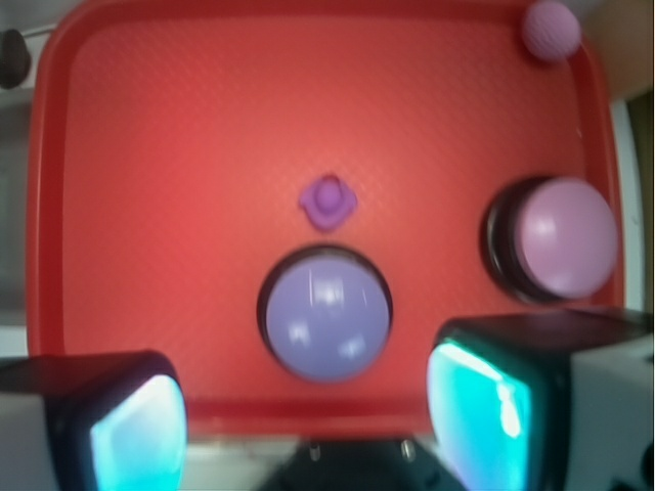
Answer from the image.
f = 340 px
### What's the depth of point (x=481, y=98) in this frame?
234 mm.

### Quick one: depth of point (x=238, y=161)?
About 229 mm from the camera.

### Find the distance between point (x=94, y=299) and the camera.
Somewhere near 224 mm.

### From where this photo was taken, how far away is point (x=628, y=81)?
About 211 mm.

### At what distance from the camera does point (x=456, y=202) appear?
Its depth is about 231 mm.

